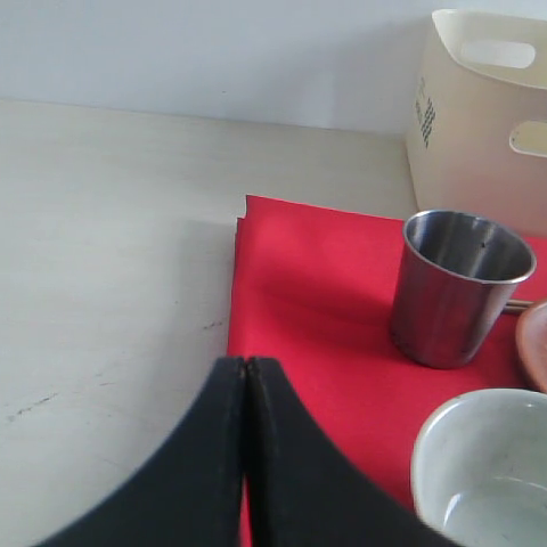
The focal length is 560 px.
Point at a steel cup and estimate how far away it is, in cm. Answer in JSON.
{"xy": [457, 285], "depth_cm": 31.3}
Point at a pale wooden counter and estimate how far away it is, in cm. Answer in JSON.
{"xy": [52, 228], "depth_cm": 46.9}
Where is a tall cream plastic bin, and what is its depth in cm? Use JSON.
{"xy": [521, 114], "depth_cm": 41.9}
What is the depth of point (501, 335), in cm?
39.0
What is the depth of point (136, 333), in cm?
37.8
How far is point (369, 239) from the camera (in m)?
0.43
